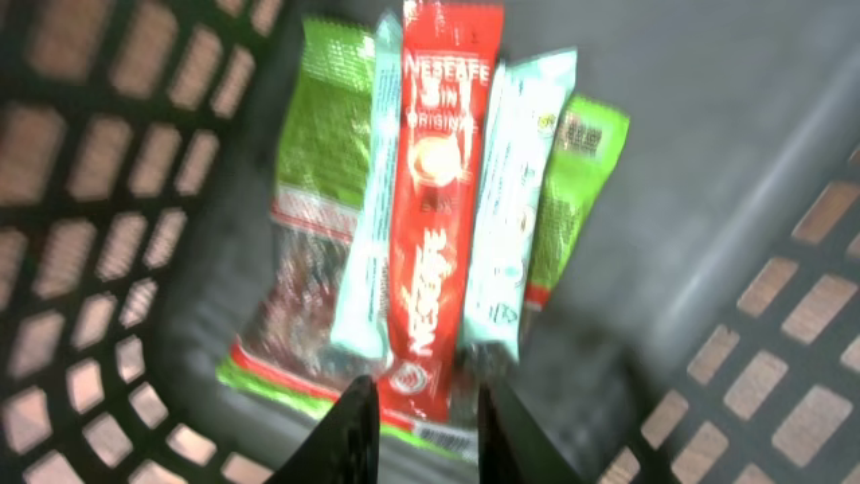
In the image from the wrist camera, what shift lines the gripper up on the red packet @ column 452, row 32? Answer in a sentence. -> Aiming the tool tip at the red packet @ column 452, row 32 without moving forward requires 0.8 centimetres right and 7.1 centimetres up.
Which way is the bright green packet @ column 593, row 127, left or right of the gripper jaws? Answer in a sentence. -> With the gripper as reference, the bright green packet @ column 593, row 127 sits to the right.
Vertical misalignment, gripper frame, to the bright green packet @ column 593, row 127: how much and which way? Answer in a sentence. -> Viewed through the wrist-mounted camera, the bright green packet @ column 593, row 127 is displaced vertically from the gripper's boresight by 3.5 centimetres up.
